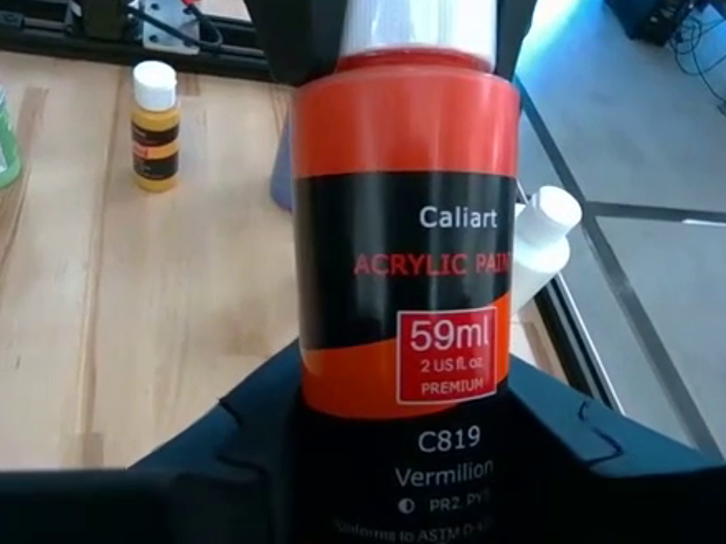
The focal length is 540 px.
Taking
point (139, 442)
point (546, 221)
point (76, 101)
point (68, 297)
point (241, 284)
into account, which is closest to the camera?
point (546, 221)

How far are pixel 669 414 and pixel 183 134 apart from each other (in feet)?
5.24

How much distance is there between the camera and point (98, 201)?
0.40 metres

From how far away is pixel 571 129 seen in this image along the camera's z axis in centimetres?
229.4

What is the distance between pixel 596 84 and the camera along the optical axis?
101.91 inches

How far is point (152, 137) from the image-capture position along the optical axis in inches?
14.86

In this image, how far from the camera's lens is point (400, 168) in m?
0.07

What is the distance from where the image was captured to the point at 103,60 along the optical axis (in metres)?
0.48

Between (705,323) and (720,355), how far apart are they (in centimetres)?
11.5

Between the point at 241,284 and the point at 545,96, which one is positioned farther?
the point at 545,96

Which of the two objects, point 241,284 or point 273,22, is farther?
point 241,284

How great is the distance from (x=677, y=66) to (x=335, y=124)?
3571mm

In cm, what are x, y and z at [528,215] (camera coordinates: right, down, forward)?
(9.0, -3.1, 29.4)

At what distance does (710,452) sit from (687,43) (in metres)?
2.63

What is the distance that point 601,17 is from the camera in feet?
10.10

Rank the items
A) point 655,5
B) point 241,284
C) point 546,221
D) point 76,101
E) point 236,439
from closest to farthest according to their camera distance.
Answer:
point 236,439, point 546,221, point 241,284, point 76,101, point 655,5

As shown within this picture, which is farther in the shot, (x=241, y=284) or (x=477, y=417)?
(x=241, y=284)

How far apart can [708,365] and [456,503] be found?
6.524 feet

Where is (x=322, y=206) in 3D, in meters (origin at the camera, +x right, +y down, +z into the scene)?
(-0.005, -0.008, 0.070)

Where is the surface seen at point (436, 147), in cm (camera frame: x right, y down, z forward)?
(0.9, -1.5, 6.6)

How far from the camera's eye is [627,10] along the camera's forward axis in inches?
119.61

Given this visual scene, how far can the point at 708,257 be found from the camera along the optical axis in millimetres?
2046

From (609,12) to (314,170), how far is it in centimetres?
373.0
